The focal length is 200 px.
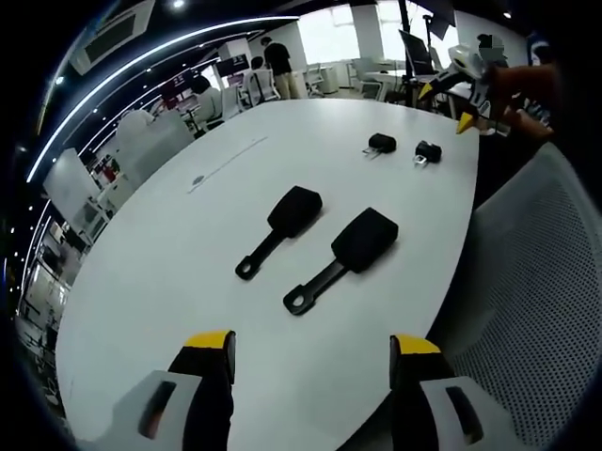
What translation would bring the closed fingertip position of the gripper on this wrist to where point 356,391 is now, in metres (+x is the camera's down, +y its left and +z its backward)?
(0.087, -0.040, -0.034)

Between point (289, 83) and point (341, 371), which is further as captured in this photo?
point (289, 83)

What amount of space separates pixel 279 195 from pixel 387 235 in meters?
0.202

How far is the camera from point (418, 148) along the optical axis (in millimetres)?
336

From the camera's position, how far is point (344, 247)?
22.3 cm

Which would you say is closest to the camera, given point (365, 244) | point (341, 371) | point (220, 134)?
point (341, 371)

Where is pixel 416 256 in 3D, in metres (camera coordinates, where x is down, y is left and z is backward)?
(0.021, -0.129, -0.222)

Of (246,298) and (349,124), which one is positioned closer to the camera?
(246,298)

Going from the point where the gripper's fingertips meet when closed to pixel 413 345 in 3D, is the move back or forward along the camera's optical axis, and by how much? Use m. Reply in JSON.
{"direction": "back", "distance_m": 0.029}

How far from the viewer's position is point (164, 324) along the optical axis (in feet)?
0.757

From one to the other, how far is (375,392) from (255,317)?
0.519ft

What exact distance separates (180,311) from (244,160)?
0.394 metres

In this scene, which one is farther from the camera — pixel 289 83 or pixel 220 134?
pixel 289 83

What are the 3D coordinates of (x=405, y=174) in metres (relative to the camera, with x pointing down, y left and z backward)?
(-0.118, -0.168, -0.315)

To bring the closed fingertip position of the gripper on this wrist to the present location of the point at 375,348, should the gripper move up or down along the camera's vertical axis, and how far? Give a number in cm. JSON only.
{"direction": "down", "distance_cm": 4.9}

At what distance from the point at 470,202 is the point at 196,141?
3.547 feet

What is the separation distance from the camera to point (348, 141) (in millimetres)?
422

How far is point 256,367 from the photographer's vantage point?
0.594ft

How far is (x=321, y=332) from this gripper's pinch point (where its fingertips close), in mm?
88

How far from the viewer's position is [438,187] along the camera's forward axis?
0.282 m

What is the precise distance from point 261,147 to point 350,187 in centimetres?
31.2

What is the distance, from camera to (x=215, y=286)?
25.6cm

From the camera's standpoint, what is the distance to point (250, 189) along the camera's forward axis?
37.8 centimetres

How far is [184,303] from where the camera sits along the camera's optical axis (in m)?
0.248

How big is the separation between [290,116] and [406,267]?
0.667 meters

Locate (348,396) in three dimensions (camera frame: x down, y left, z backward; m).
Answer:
(0.151, -0.036, -0.148)

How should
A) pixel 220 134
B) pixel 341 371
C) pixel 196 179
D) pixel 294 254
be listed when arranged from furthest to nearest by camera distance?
pixel 220 134
pixel 196 179
pixel 294 254
pixel 341 371
